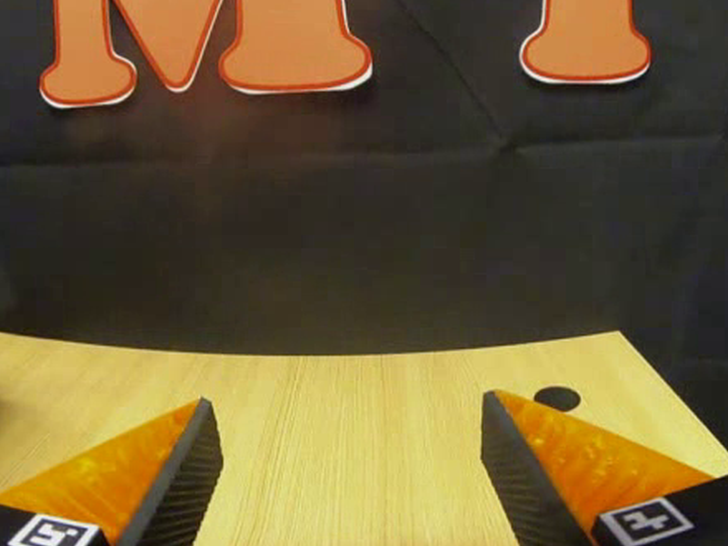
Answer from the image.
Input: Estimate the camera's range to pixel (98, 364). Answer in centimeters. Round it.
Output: 62
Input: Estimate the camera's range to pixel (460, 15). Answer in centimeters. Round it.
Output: 44
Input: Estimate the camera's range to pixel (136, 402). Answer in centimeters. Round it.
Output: 56
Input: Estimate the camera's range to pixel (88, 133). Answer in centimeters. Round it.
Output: 50
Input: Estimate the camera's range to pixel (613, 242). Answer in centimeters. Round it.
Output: 58
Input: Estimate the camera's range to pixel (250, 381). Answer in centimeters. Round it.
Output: 62
